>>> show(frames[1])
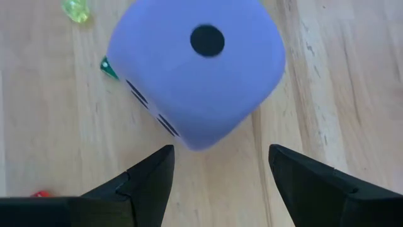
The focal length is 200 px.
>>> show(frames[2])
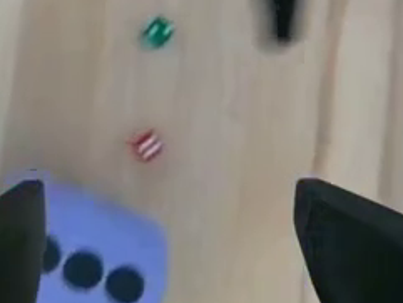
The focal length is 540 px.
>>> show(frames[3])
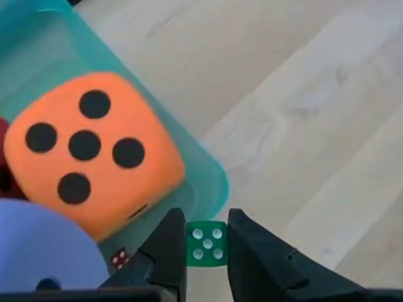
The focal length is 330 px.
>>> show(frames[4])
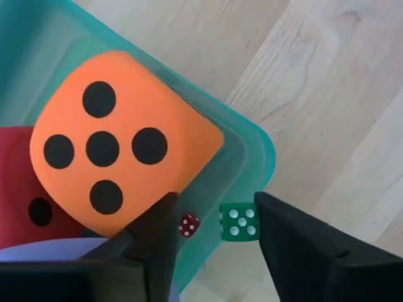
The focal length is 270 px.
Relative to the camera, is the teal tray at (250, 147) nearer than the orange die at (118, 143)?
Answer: No
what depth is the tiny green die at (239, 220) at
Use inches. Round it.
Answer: Its depth is about 4 inches.
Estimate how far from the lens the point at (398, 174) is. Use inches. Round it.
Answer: It's 7 inches away.
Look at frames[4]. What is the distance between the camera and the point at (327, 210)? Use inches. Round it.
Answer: Somewhere near 8 inches.
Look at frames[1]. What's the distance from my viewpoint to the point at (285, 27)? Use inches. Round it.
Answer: That's 8 inches.
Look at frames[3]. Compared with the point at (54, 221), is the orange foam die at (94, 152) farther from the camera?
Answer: Yes
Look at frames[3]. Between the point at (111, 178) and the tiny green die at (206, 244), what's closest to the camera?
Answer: That's the tiny green die at (206, 244).
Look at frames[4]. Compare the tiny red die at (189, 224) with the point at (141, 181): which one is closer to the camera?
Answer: the point at (141, 181)
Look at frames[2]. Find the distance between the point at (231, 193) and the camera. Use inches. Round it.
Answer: The point at (231, 193) sits about 13 inches away.
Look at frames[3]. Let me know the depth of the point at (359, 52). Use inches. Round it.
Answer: I'd estimate 12 inches.
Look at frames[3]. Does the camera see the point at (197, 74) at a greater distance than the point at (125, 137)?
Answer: Yes
